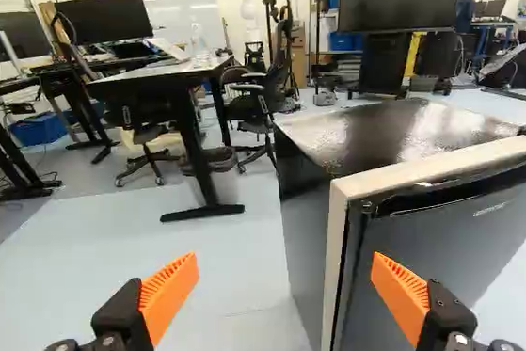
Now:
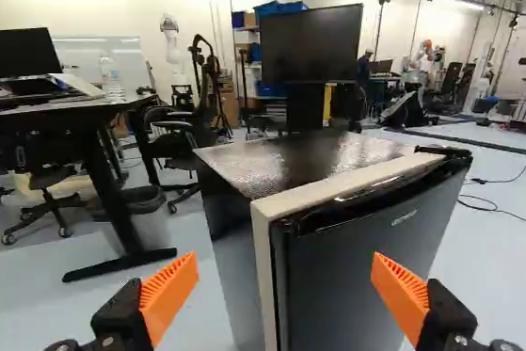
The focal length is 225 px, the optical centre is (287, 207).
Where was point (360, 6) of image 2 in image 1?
out of view
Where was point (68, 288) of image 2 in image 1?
[163, 227]
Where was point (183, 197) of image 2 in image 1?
[251, 158]
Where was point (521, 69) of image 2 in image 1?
out of view
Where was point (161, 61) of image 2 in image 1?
[236, 17]
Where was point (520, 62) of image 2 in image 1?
out of view
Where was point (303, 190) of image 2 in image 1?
[385, 172]
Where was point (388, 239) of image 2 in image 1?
[468, 228]
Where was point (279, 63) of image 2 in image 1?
[360, 10]
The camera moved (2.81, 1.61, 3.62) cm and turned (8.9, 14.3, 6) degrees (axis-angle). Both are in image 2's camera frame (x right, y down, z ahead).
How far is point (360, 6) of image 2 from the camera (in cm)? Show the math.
In image 1: out of view, so can't triangulate
Depth by eye ≈ 279.2 cm
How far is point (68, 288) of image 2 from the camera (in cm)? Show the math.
In image 1: (163, 227)
Lens distortion: too large to triangulate
Depth by eye ≈ 112.8 cm
